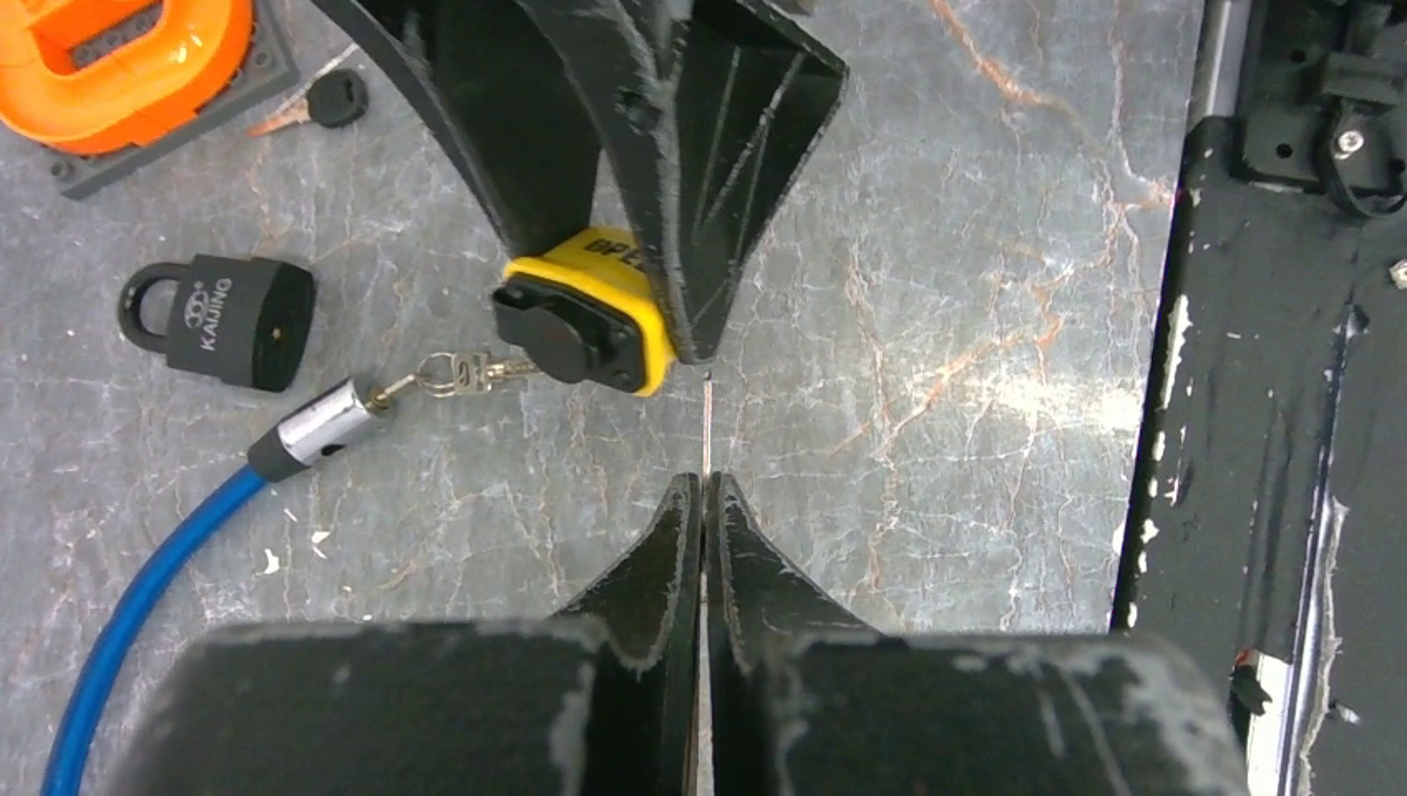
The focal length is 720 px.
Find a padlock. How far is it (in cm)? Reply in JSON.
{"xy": [241, 305], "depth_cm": 30.1}
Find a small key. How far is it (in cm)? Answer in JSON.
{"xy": [334, 103], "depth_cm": 33.3}
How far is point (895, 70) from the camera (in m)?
0.31
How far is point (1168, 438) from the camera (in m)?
0.28
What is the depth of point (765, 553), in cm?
10.0
